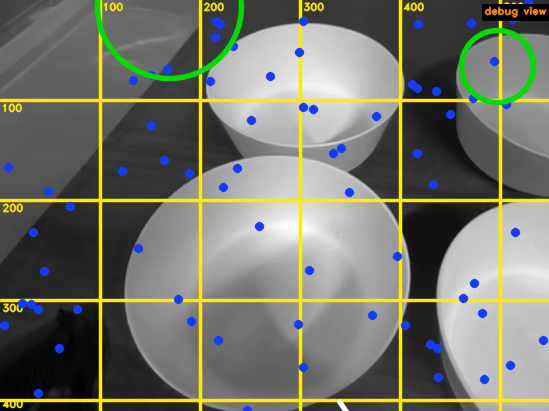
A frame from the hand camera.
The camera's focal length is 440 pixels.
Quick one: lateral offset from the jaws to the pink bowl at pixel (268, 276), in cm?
left by 2.9
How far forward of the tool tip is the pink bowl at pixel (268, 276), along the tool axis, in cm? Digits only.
11.8
